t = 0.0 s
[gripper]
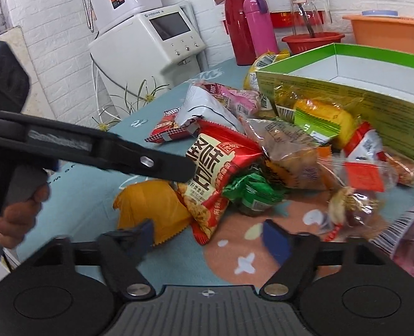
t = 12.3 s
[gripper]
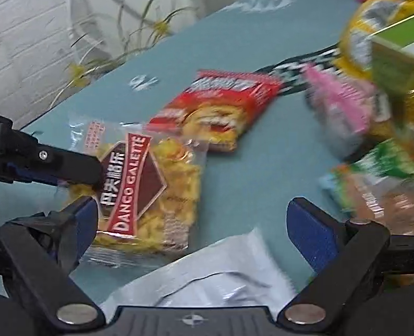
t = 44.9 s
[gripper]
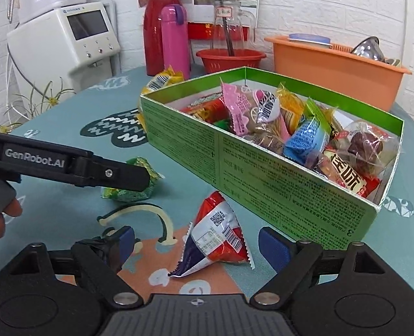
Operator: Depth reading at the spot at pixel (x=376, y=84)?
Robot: 35.5 cm
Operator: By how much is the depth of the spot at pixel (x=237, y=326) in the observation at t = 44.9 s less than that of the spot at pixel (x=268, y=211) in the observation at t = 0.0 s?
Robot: 13.9 cm
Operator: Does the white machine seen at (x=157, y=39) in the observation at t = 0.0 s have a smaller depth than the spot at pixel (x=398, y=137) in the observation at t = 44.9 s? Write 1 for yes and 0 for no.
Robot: 0
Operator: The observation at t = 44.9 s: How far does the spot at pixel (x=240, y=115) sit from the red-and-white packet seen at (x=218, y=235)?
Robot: 11.0 cm
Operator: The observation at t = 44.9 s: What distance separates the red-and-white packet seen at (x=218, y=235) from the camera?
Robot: 15.0 cm
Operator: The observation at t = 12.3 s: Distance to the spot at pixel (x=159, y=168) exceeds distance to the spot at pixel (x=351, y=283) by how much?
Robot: 16.9 cm
